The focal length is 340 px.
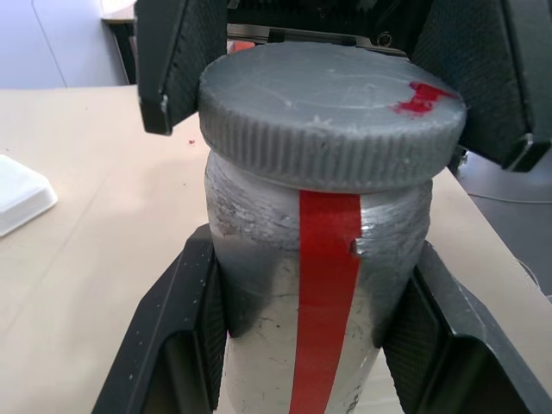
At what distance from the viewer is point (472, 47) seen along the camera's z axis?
0.196 feet

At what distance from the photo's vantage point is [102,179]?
1.168ft

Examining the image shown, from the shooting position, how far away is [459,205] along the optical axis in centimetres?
35.4

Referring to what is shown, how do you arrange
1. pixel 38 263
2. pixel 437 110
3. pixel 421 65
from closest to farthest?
pixel 437 110
pixel 421 65
pixel 38 263

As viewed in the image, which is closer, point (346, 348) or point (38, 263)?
point (346, 348)

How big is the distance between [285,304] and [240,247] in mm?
13

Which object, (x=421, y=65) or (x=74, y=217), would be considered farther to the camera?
(x=74, y=217)

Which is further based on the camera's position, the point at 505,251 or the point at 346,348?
the point at 505,251

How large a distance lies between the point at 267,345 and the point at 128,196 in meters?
0.302

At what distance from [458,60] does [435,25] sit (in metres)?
0.015

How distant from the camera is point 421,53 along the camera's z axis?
78mm

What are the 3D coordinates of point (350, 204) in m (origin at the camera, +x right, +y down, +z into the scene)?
(0.011, 0.000, 0.055)

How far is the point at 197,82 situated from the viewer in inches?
2.37

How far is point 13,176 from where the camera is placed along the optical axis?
0.322 meters

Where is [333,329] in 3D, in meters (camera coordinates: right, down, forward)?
(0.010, 0.024, 0.065)

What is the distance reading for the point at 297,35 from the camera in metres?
0.102

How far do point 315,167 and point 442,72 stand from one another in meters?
0.038

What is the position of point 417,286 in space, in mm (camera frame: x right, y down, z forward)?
(26, 16, 66)

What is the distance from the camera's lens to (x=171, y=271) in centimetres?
6.8

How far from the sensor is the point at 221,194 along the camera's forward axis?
0.061 metres

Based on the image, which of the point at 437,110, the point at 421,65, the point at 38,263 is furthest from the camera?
the point at 38,263

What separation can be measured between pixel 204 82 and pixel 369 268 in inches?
1.69
